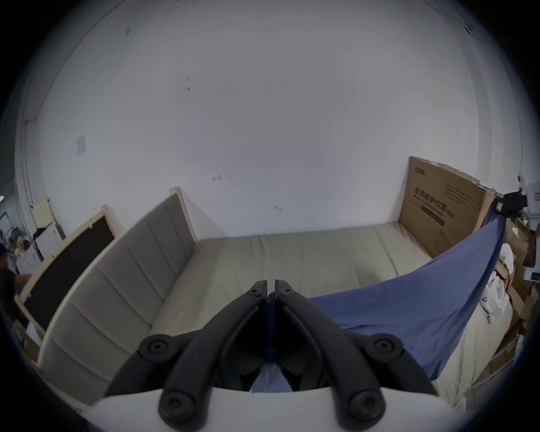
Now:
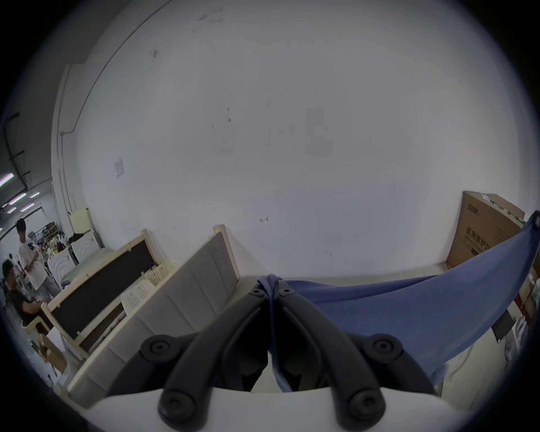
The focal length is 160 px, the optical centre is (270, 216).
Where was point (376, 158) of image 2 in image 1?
[319, 120]
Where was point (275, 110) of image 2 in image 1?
[230, 79]
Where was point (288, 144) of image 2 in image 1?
[239, 108]
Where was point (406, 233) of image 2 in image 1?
[352, 190]
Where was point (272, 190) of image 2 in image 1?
[224, 149]
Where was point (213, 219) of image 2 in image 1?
[169, 182]
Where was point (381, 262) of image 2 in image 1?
[330, 217]
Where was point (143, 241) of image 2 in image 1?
[103, 217]
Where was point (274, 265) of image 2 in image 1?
[228, 224]
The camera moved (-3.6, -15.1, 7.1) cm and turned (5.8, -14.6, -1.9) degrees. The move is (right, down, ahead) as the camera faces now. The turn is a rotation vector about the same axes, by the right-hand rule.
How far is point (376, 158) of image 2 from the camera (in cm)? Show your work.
In image 1: (319, 120)
Lens distortion: too large to triangulate
Estimated depth: about 59.8 cm
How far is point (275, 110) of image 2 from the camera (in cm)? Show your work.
In image 1: (230, 79)
Lens distortion: too large to triangulate
Estimated depth: about 63.0 cm
